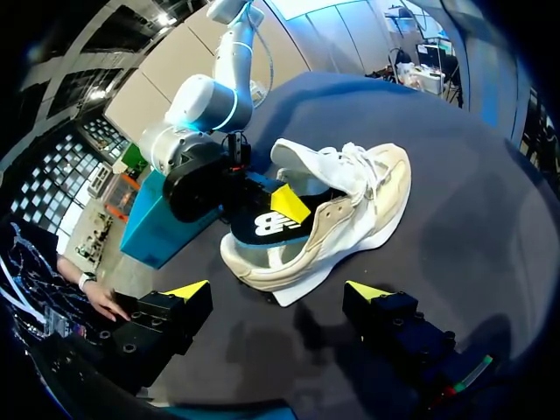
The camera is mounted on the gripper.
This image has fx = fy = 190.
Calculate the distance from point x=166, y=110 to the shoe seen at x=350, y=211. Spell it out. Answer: Two hundred fifty-three centimetres
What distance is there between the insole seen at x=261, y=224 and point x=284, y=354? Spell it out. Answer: Eighteen centimetres
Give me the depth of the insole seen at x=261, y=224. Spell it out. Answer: Eighteen centimetres
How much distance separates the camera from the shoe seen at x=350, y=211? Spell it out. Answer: Seventeen centimetres
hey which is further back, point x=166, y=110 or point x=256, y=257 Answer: Point x=166, y=110
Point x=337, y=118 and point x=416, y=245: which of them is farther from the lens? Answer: Point x=337, y=118
